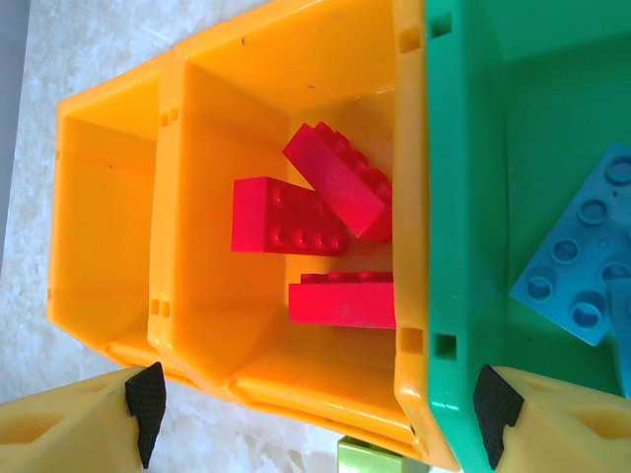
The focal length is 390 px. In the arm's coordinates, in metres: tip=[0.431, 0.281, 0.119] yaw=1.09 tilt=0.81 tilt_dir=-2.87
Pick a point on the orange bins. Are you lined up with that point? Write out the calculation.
Orange bins: at (100, 218)
Going straight down, the gripper lands at: (448, 338)
Gap right in the image ~ -0.206 m
Gap up in the image ~ 0.068 m
Image right, in the arm's axes = (cos(yaw), sin(yaw)) = (cos(1.09), sin(1.09)) = (0.462, 0.887)
Image up, in the arm's axes = (-sin(yaw), cos(yaw)) = (-0.887, 0.462)
Move = gap right * image right + gap up * image up = -0.206 * (0.462, 0.887) + 0.068 * (-0.887, 0.462) = (-0.155, -0.151) m
New position = tip + move = (0.431, 0.281) + (-0.155, -0.151) = (0.276, 0.130) m
Distance to move = sqrt((-0.155)**2 + (-0.151)**2) = 0.216 m
Lined up (within 0.02 m)? 0.216 >= 0.02, so no
